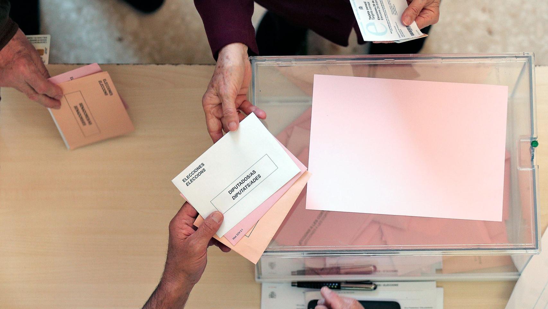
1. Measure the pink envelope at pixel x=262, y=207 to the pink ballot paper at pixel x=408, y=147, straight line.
About 239 millimeters apart.
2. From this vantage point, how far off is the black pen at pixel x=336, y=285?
Looks like 852 millimeters.
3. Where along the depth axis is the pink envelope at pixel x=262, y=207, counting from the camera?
Roughly 727 millimeters from the viewpoint.
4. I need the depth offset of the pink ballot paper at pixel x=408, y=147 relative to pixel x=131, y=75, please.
Just about -184 millimeters.
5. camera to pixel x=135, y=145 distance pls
It's roughly 920 millimeters from the lens.
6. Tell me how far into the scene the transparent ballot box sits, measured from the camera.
I'd say 754 millimeters.
